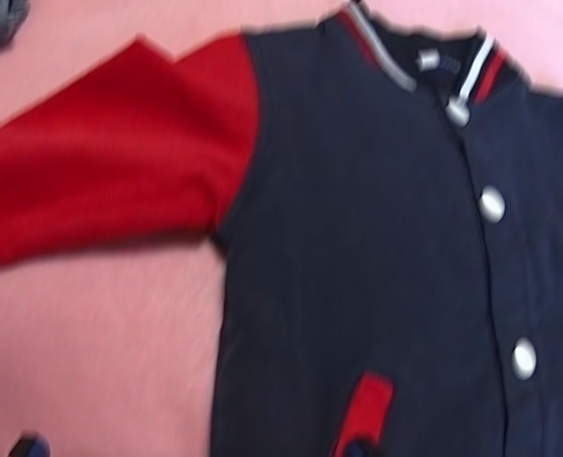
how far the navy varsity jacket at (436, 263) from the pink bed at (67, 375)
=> about 7.3 in
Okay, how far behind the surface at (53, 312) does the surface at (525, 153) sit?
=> about 3.0 in
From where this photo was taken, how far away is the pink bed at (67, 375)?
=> about 6.6 in
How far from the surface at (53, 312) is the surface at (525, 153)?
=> about 11.9 in
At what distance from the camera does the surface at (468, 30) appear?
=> about 12.8 in
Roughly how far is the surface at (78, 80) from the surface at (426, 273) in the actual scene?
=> about 8.5 in
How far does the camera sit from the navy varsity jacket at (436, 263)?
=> about 8.1 in
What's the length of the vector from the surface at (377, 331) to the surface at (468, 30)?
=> about 11.6 in
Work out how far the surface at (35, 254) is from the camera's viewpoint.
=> about 7.5 in
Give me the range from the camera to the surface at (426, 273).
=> about 8.0 in
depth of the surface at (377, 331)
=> about 7.3 in
